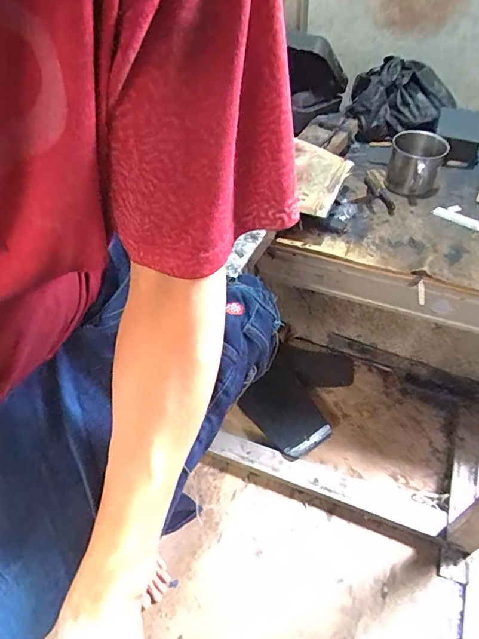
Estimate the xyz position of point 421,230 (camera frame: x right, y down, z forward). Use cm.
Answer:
(26.2, -12.9, 62.4)

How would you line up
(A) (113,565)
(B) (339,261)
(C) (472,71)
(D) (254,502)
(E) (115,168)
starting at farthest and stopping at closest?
(D) (254,502), (C) (472,71), (B) (339,261), (A) (113,565), (E) (115,168)

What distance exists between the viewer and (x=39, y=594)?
32.2 cm

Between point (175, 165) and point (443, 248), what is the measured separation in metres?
0.463

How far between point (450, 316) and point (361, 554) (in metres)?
0.775

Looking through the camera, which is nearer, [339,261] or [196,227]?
[196,227]

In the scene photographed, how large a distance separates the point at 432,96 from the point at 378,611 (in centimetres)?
109.8

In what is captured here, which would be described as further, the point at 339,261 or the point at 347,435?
the point at 347,435

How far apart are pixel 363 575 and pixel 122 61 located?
118.8 cm

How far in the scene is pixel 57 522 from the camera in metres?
0.347

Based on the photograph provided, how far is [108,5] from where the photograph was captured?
0.184m

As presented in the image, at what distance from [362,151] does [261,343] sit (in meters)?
0.476

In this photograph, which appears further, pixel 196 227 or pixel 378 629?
pixel 378 629

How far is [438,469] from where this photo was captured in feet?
3.920

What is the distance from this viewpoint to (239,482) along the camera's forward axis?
48.25 inches

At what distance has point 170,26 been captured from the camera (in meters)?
0.203

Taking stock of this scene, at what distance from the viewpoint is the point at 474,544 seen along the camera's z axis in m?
1.044

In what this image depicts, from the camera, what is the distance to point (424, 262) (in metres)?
0.562

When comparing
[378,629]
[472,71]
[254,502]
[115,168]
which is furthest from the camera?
[254,502]

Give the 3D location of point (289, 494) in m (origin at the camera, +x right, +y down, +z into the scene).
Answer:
(0.139, 0.481, 1.189)

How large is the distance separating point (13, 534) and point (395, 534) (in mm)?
1043

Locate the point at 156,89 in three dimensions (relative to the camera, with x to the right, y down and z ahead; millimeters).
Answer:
(-42, -117, 220)

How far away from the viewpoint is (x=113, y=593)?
0.301m
